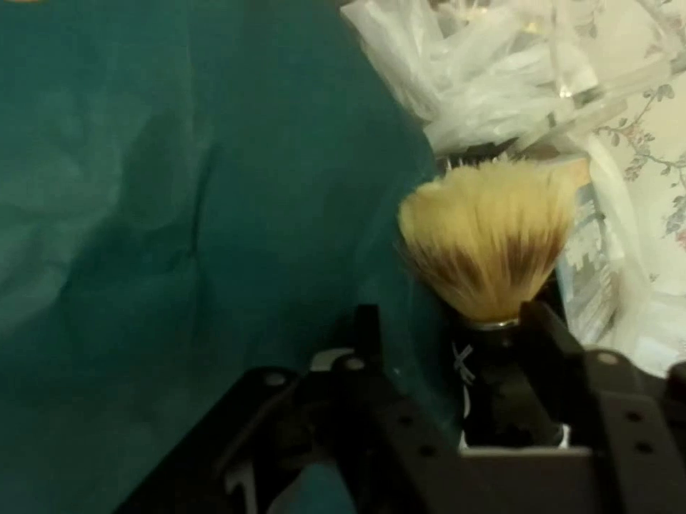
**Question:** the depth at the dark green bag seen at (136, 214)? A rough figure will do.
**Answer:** 11 centimeters

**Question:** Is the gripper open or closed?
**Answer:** The gripper is open.

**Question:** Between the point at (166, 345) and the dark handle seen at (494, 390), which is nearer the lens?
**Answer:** the point at (166, 345)

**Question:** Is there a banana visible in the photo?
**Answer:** No, there is not.

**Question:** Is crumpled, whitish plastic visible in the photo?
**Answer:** Yes, crumpled whitish plastic is visible near the top right.

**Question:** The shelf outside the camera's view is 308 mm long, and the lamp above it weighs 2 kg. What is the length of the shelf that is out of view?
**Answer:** The shelf is 308 mm long.

